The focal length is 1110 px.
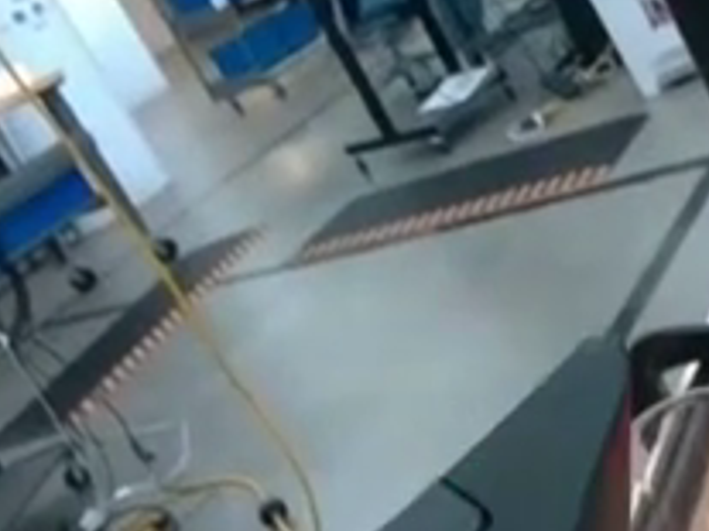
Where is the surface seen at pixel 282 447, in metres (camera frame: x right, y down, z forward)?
(-0.160, 0.449, 2.912)

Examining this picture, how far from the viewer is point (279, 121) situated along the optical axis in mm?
6238

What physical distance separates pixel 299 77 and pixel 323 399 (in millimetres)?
3909

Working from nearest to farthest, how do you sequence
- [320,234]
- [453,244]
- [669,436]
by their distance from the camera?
[669,436], [453,244], [320,234]

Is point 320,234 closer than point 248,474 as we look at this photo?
No

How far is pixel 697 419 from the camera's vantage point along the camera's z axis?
0.55 metres

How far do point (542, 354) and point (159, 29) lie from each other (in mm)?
4185

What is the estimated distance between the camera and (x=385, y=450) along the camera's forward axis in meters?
2.64

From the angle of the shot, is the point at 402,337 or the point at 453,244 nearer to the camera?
the point at 402,337

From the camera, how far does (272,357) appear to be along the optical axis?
3.52m

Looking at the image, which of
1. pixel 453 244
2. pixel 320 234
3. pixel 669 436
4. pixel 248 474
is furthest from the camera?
pixel 320 234

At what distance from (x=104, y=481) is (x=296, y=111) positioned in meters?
3.34

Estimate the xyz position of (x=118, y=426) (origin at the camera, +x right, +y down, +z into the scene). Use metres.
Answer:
(-0.670, 0.472, 3.581)

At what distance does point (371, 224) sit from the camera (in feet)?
13.49

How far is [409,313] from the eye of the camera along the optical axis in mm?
3257

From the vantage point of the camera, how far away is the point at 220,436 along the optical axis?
3202mm

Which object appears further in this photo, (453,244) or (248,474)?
(453,244)

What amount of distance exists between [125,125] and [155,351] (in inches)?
77.43

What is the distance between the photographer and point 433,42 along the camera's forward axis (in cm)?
475.9

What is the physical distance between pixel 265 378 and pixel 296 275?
69.6cm

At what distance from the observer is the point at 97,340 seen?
4403 millimetres

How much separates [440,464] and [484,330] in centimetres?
54.8

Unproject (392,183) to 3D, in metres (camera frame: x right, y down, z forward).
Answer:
(0.163, -0.325, 4.436)
